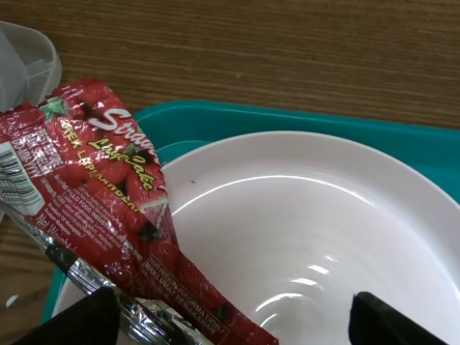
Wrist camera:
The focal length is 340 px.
> Tell me: left or right, which way does the white plate @ (314, 223) have to move in this photo to be in line with the gripper?
left
> Moving forward 4 cm, would the gripper's fingertips go farther than the white plate @ (314, 223)?
nope
